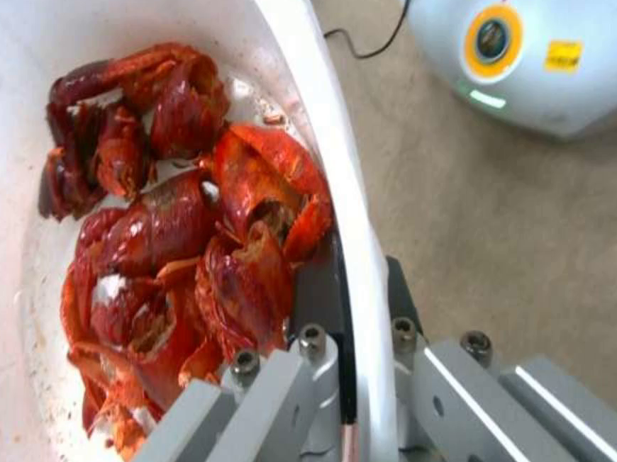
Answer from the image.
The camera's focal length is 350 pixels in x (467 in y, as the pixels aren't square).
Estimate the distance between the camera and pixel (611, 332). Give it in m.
It's roughly 0.629 meters from the lens.
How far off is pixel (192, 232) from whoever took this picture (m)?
Pixel (192, 232) sits about 0.153 meters away.
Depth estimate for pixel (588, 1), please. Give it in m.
0.433 meters.
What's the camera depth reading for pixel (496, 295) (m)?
Roughly 0.729 meters from the viewpoint.
